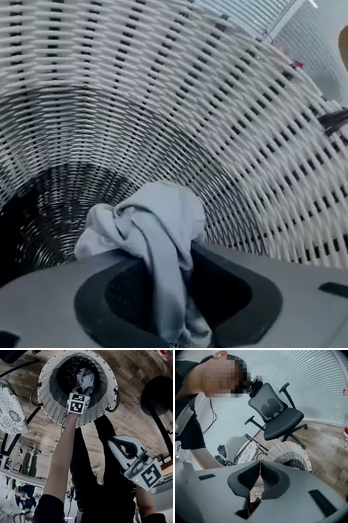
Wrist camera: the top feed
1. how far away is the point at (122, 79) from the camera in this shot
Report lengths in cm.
15.5 cm
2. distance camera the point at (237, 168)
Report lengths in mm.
171 mm
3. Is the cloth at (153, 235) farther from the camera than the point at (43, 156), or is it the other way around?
the point at (43, 156)
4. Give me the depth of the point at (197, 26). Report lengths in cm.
11.0 cm
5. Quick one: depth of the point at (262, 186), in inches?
6.1 in
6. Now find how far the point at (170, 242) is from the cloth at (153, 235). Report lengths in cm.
1.2 cm
